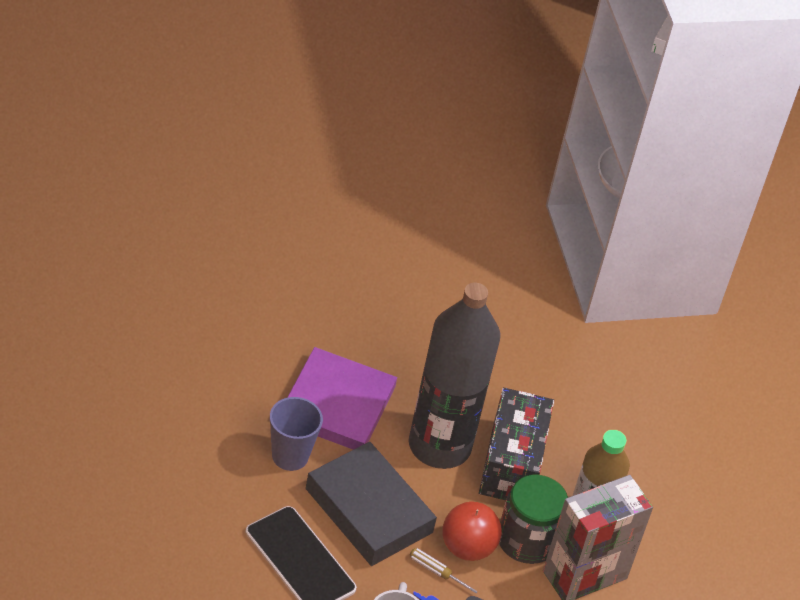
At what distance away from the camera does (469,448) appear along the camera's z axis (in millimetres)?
3040

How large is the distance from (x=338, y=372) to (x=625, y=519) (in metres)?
0.491

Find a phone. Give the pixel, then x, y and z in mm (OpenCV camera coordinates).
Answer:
(299, 557), at (-130, 332, 2904)

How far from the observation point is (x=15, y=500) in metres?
2.914

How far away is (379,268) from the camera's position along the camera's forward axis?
3275 mm

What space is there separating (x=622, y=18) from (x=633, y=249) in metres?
0.329

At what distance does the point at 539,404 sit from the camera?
3044 mm

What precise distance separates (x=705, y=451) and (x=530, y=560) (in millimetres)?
338

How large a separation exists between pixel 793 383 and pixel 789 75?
0.505 metres

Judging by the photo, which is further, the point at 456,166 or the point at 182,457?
the point at 456,166

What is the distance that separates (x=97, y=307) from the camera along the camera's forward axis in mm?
3153

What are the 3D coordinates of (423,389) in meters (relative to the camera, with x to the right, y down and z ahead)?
(0.031, 0.118, 2.965)

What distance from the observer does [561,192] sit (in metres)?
3.384

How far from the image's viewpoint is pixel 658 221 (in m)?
3.120

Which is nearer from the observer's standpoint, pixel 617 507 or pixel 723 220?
pixel 617 507

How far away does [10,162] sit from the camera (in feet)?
10.885

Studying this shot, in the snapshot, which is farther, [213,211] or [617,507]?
[213,211]

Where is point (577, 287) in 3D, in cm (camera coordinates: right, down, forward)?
(26.0, -1.8, 329.4)
